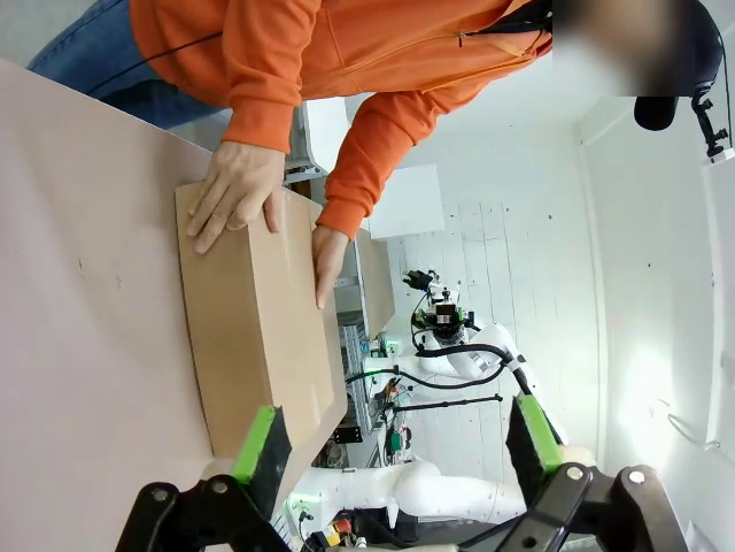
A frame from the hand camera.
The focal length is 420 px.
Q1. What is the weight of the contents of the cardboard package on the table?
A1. The photo cannot show how much the contents weigh.

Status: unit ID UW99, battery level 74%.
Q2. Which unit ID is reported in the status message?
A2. UW99

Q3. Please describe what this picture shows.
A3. A person in an orange top rests both hands on a brown cardboard box on a table, with gripper jaws bearing green parts in the foreground and white robotic arms in the background.

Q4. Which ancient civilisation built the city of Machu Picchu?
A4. The Inca civilisation.

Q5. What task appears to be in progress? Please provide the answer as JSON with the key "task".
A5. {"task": "handling a cardboard box on a table"}

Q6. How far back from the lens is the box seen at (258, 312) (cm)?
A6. ~46.4 cm

